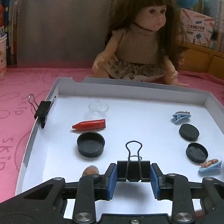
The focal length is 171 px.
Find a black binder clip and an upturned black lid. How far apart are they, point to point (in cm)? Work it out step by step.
Black binder clip: at (133, 165), depth: about 15.1 cm
Upturned black lid: at (90, 143), depth: about 20.0 cm
Offset across the image: about 5.4 cm
Depth offset = 20.0 - 15.1 = 4.9 cm
Straight-line distance = sqrt(offset across the image^2 + depth offset^2) = sqrt(5.4^2 + 4.9^2) = 7.3 cm
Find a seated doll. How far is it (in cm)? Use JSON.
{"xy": [142, 40], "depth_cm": 32.3}
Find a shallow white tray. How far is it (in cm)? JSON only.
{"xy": [154, 127], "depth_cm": 26.1}
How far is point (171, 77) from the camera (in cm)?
33.5
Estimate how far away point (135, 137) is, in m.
0.24
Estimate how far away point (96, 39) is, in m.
0.37
